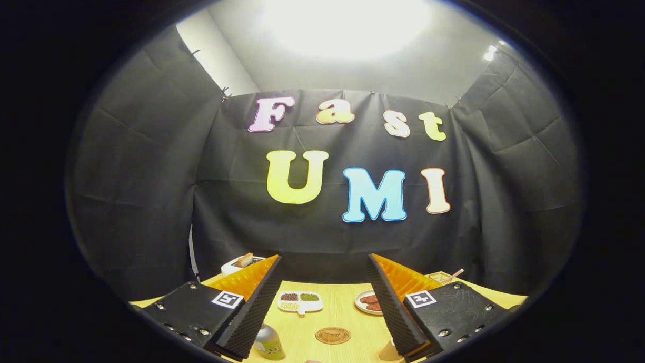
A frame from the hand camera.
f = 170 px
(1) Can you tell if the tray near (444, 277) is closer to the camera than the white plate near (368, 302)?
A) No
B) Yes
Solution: A)
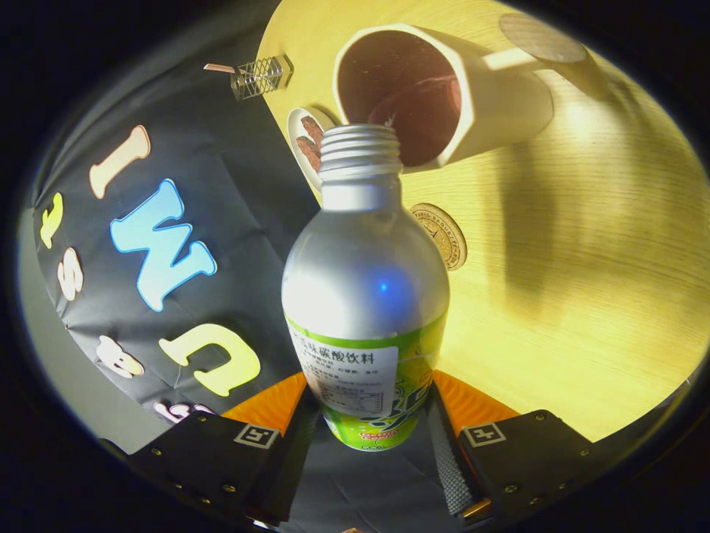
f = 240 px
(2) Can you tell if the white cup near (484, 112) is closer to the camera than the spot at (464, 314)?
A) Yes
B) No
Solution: A)
